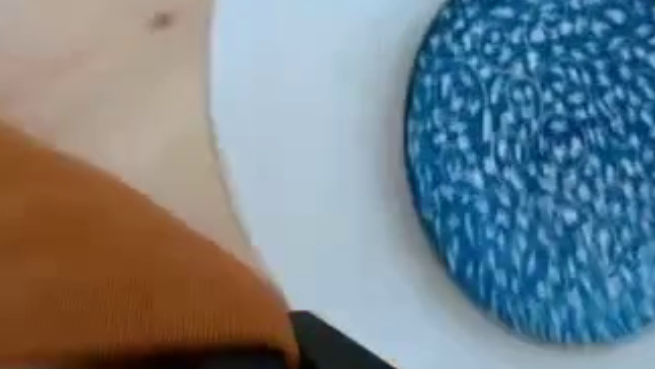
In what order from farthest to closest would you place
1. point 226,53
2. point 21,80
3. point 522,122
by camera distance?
point 522,122, point 226,53, point 21,80

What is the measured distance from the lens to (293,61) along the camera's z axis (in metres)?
0.332

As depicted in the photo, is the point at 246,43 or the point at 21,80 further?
the point at 246,43

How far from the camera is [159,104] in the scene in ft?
0.996

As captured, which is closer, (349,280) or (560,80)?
(349,280)

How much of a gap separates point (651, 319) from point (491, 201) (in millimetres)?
115

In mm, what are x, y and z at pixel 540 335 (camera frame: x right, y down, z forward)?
(110, 80, 361)

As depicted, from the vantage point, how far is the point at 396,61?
0.358 metres

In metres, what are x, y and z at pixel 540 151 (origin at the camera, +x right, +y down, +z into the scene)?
(0.114, -0.017, 0.383)

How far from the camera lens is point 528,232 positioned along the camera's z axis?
1.228ft

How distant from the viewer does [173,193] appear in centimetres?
30.1

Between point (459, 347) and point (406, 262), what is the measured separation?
5.3 centimetres

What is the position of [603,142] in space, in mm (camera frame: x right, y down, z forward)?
(154, -23, 403)

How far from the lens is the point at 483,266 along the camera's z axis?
1.165 feet

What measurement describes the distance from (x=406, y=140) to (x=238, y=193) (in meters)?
0.086

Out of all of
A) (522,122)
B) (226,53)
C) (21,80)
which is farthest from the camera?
(522,122)

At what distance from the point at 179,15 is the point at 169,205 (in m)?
0.092

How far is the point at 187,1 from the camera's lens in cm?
31.6

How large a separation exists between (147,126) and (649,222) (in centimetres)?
29.3

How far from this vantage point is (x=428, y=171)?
0.344 m

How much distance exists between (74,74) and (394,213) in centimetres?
17.2

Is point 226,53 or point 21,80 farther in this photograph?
point 226,53

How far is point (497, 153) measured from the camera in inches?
14.62
